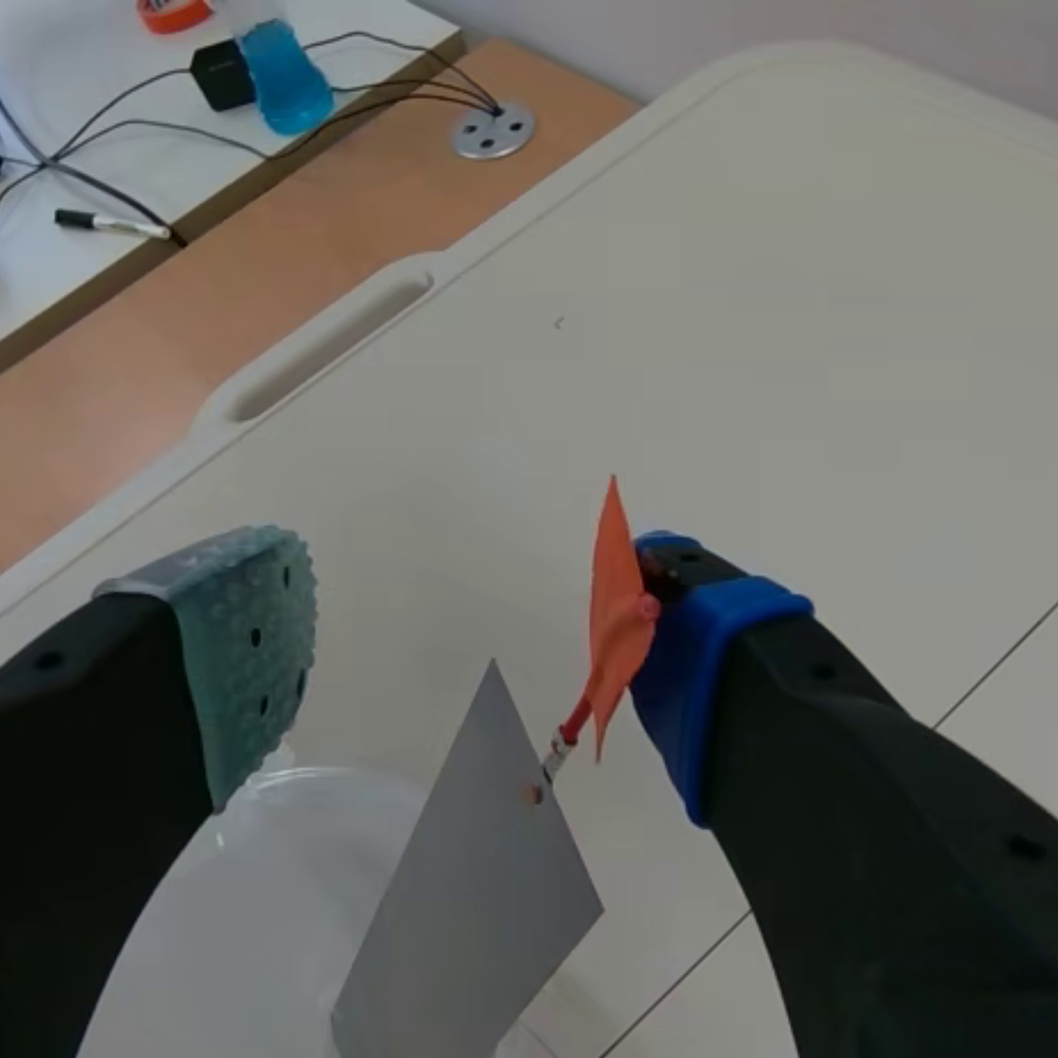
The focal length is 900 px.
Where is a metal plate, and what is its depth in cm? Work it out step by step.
Pixel: (481, 135)
Opposite edges: (452, 141), (533, 123)
Apparent size = sqrt((533 - 452)**2 + (141 - 123)**2) = 83 px
Real size ~ 7.4 cm
Depth = focal length * real size / apparent size = 900 * 7.4 / 83 = 80.2 cm
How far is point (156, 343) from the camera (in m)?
0.740
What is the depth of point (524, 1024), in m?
0.230
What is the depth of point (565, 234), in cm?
37.6
